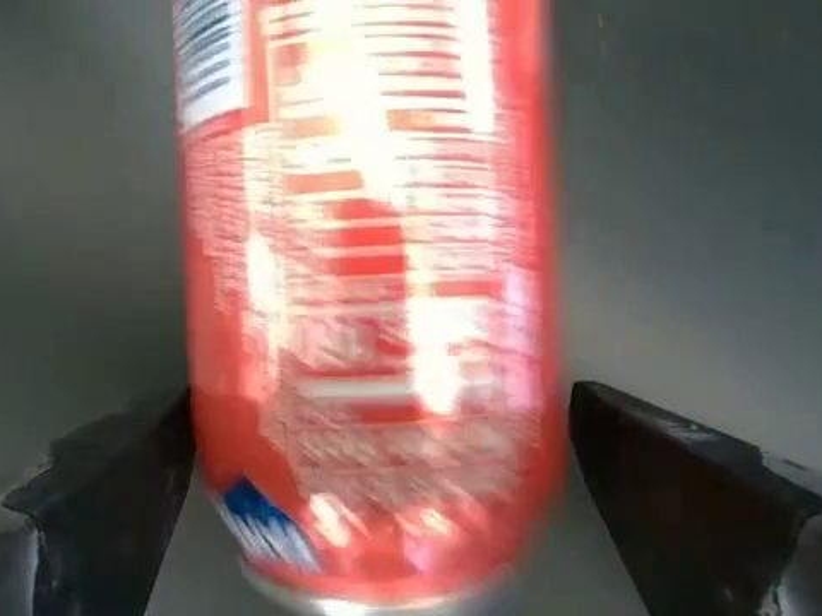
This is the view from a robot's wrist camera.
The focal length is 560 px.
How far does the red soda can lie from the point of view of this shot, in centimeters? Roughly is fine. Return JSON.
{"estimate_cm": 8}
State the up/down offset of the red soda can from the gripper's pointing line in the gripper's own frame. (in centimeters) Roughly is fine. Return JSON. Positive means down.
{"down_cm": -4}
